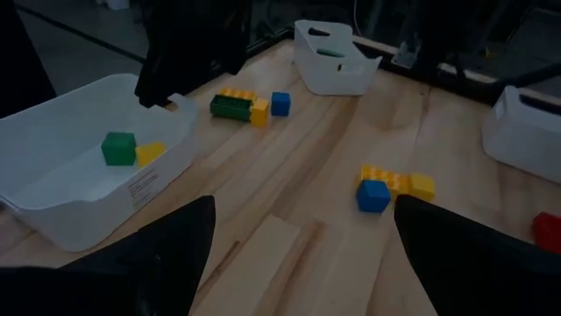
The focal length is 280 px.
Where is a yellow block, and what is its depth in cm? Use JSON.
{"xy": [149, 152], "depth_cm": 33.6}
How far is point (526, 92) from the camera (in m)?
0.683
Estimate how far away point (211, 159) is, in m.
0.391
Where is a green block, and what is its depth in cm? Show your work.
Location: (119, 143)
Edge pixels: (118, 132), (118, 165)
Span in the image = 165 − 132 = 33 px
Physical span ≈ 4.0 cm
Depth = focal length × physical span ÷ span in the image = 280 × 4.0 ÷ 33 = 33.9 cm
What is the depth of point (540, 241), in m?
0.350
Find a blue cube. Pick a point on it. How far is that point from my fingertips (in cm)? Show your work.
Where the fingertips would meet: pixel (308, 210), depth ≈ 11.0 cm
Blue cube: pixel (372, 193), depth ≈ 34.3 cm
Forward = object depth − fingertip depth = 34.3 − 11.0 = 23.3 cm
Right of the fingertips ≈ 9.9 cm
Down from the fingertips ≈ 2.1 cm
Straight-line distance = √(forward² + right² + down²) = √(23.3² + 9.9² + 2.1²) = 25.4 cm
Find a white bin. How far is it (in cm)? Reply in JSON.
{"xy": [57, 128], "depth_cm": 32.3}
